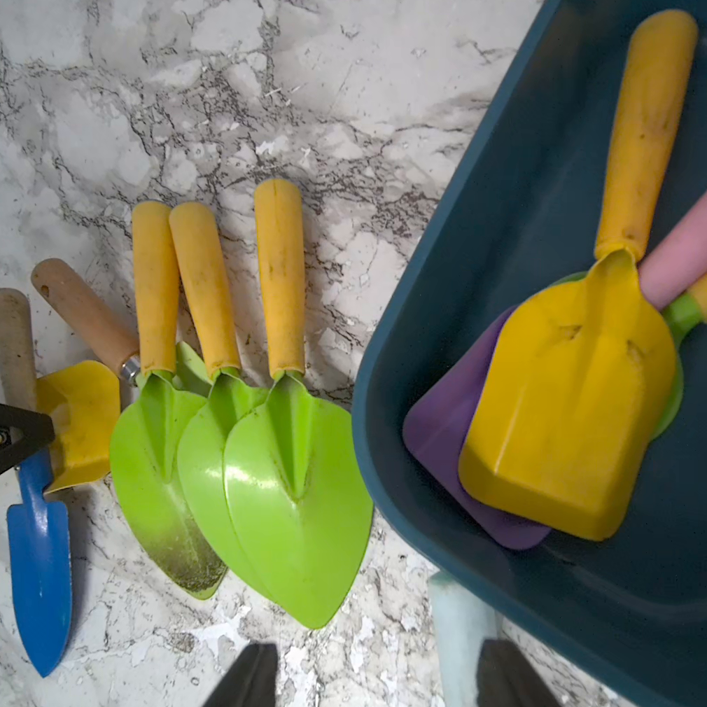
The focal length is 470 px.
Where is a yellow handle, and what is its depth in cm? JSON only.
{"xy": [663, 43], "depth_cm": 18.3}
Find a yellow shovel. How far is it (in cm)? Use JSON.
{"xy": [583, 358], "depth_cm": 16.9}
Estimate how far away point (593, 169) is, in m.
0.21
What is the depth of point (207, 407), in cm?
22.8
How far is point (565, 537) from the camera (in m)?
0.19
